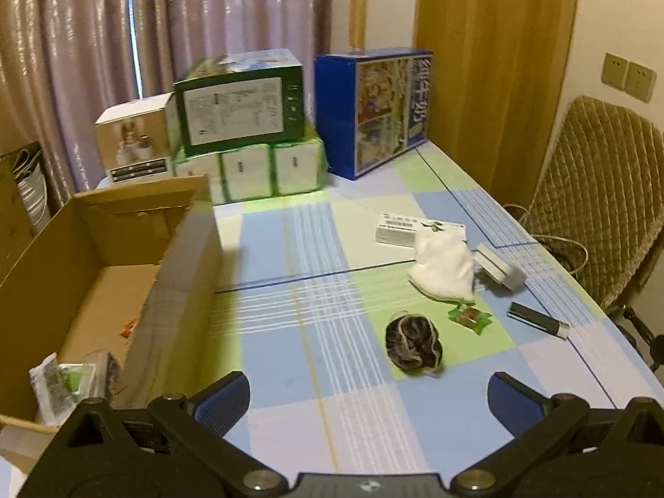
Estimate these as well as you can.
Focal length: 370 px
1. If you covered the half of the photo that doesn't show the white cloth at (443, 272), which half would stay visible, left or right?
right
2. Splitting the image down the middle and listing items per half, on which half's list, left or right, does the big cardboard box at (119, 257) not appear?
right
